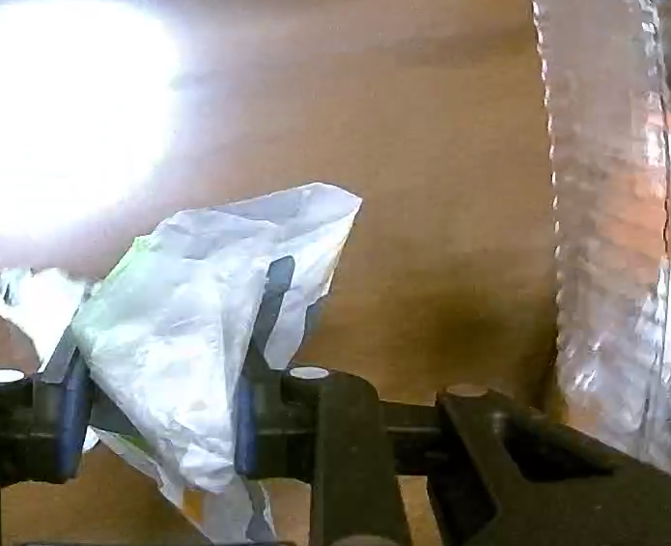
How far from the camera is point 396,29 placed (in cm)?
44.7

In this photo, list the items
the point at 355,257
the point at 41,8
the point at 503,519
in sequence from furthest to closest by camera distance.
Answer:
1. the point at 355,257
2. the point at 41,8
3. the point at 503,519

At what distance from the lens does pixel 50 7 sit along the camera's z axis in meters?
0.384

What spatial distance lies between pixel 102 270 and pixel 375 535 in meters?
0.372

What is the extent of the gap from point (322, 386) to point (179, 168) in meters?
0.333

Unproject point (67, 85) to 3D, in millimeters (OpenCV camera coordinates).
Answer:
(-155, -109, 394)

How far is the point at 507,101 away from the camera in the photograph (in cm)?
47.5

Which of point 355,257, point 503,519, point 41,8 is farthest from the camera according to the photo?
point 355,257

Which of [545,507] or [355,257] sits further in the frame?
[355,257]

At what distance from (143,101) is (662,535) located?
0.392 metres

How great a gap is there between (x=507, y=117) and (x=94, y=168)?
0.271 m

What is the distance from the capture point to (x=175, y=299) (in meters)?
0.125

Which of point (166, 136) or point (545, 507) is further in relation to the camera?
point (166, 136)

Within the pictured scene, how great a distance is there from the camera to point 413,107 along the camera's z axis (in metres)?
0.455

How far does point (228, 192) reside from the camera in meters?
0.429

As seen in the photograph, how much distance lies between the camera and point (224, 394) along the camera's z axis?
119 millimetres

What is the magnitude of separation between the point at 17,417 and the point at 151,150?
33.6 centimetres

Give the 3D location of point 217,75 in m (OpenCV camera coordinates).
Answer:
(-0.069, -0.117, 0.418)

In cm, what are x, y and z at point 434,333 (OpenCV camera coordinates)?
(6.6, 4.0, 47.8)

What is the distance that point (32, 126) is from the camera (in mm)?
391

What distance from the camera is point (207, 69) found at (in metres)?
0.416

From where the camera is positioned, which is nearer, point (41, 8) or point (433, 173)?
point (41, 8)

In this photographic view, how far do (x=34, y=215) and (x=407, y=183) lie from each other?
231 millimetres
